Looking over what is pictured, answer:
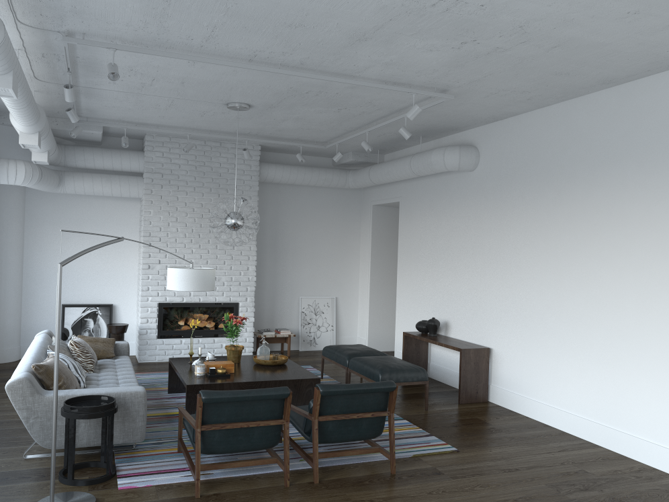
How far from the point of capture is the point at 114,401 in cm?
427

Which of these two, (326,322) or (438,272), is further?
(326,322)

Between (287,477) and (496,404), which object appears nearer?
(287,477)

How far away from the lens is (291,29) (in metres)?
4.22

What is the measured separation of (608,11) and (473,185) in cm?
360

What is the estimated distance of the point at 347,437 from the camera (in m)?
4.51

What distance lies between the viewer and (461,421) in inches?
235

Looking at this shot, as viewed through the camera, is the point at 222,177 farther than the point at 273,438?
Yes

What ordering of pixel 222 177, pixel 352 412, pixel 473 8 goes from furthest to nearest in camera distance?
pixel 222 177 > pixel 352 412 > pixel 473 8

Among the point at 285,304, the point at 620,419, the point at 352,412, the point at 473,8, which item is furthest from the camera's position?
the point at 285,304

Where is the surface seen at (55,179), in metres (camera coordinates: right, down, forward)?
(-3.69, -0.95, 7.86)

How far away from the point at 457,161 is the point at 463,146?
8.0 inches

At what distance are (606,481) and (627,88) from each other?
10.7 ft

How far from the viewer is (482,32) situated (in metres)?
4.15

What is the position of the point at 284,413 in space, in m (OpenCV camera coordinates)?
(-0.36, 1.16, 4.26)

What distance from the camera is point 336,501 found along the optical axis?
3976 mm

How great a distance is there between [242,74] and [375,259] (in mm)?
5145

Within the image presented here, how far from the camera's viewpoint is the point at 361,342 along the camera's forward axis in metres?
10.1

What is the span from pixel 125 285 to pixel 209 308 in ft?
4.32

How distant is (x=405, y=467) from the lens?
4.65 meters

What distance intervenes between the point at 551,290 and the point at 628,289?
931mm

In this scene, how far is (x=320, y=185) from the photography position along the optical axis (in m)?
9.58

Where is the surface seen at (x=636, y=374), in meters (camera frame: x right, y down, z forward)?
(2.55, 1.04, 5.04)
